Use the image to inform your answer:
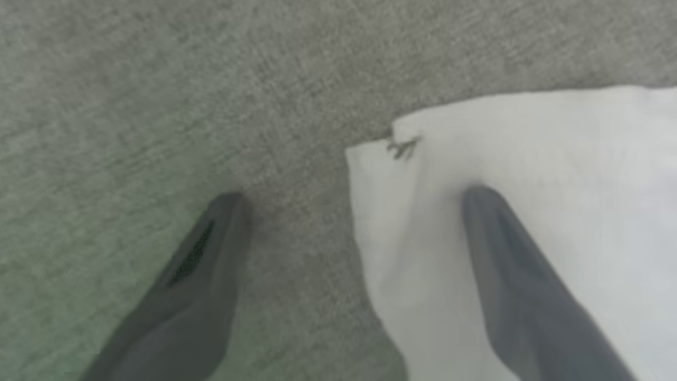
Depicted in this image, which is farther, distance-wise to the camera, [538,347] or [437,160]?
[437,160]

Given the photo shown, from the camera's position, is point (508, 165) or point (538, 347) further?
point (508, 165)

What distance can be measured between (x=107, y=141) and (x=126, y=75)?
0.040 ft

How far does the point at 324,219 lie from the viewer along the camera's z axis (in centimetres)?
10.3

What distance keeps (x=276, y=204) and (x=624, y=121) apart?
0.069 meters

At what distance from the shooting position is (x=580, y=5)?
101 mm

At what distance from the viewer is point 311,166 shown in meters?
0.102

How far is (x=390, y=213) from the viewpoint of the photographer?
103mm

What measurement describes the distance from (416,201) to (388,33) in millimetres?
32

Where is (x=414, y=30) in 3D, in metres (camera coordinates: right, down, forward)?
(0.014, -0.030, 0.101)

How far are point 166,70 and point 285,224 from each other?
0.113 feet

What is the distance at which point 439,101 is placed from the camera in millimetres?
102

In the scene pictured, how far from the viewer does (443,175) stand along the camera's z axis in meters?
0.102

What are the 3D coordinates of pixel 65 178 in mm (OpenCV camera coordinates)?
(-47, -2, 100)

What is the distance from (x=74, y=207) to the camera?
3.96 inches

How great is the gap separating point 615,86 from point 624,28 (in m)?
0.012

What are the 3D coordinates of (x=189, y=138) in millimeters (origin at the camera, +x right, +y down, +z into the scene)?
(-26, -9, 100)

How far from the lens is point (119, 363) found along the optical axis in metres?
0.071

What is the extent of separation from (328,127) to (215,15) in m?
0.028

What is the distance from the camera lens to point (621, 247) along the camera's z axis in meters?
0.104

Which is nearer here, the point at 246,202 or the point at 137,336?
the point at 137,336
